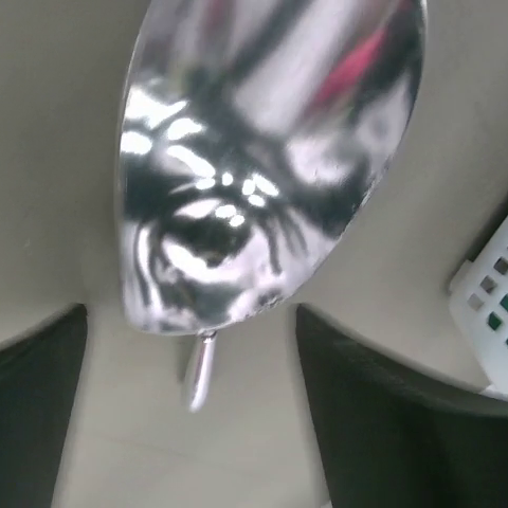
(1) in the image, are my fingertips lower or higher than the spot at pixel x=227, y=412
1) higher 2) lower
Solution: 1
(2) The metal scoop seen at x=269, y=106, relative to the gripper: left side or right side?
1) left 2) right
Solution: 2
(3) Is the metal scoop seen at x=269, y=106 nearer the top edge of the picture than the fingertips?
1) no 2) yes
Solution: 2
